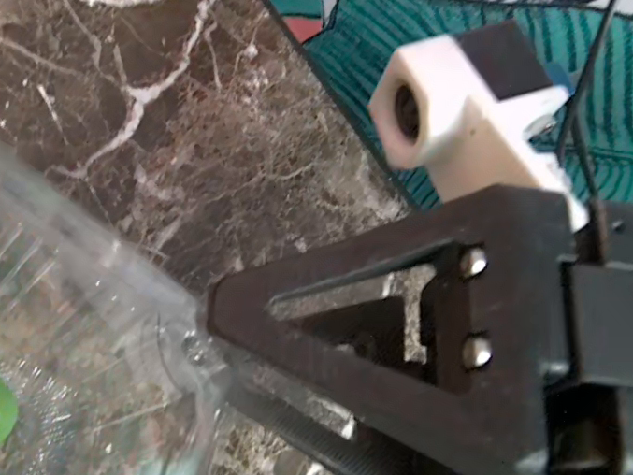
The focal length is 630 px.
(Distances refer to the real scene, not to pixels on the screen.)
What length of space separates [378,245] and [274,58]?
23.5 cm

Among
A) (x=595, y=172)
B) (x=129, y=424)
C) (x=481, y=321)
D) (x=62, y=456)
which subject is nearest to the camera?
(x=481, y=321)

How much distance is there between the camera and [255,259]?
294mm

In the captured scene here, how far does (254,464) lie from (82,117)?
0.151 meters

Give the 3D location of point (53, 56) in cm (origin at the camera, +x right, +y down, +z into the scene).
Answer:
(-11.0, -7.0, 25.3)

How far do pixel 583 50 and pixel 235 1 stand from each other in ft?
0.671

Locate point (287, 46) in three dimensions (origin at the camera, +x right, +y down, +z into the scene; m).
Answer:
(-0.021, -0.101, 0.378)

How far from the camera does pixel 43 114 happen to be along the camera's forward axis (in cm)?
23.9

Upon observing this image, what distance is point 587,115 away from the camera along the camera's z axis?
43.1cm

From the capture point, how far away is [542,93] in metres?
0.211

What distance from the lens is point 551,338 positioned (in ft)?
0.464

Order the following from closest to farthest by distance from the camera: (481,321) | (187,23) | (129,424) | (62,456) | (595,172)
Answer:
(481,321) → (62,456) → (129,424) → (187,23) → (595,172)

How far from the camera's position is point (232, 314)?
0.148 metres

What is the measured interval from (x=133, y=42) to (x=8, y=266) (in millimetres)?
127

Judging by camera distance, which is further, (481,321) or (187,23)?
(187,23)

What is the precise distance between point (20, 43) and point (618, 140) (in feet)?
1.149

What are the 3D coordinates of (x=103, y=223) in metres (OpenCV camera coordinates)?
(-0.085, -0.005, 0.240)

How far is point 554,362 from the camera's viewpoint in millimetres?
140

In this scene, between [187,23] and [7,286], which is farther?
[187,23]

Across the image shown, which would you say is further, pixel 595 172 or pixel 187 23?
pixel 595 172

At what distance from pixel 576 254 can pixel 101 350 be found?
6.01 inches

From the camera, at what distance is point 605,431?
0.142m

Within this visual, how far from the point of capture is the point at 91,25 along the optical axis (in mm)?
275
